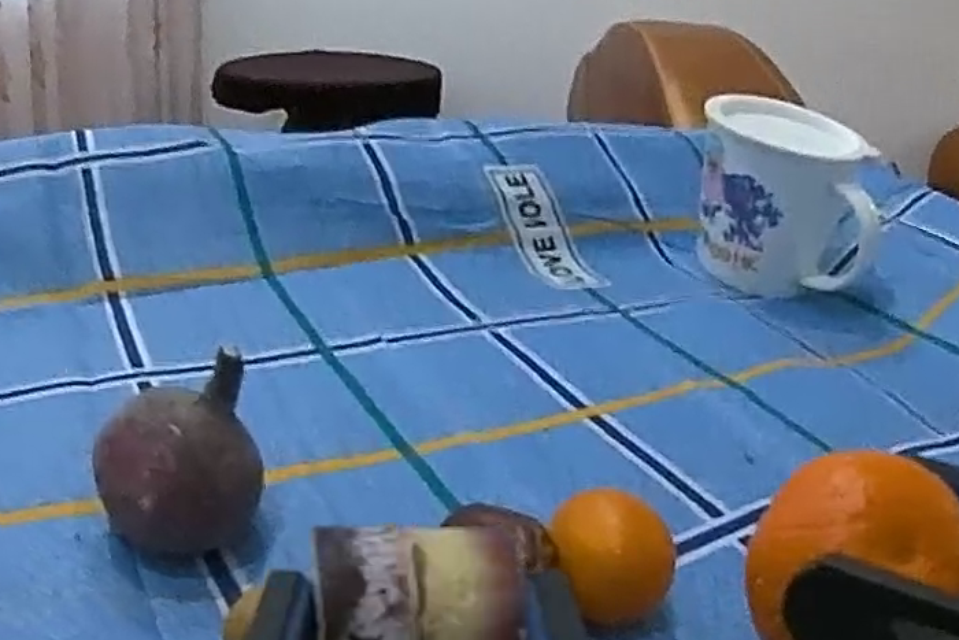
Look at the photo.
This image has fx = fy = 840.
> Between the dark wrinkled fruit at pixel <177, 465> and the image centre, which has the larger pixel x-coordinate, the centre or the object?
the centre
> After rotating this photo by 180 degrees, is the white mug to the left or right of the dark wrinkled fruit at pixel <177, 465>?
left
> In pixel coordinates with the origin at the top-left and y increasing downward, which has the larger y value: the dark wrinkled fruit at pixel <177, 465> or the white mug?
the dark wrinkled fruit
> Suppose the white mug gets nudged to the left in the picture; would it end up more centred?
yes
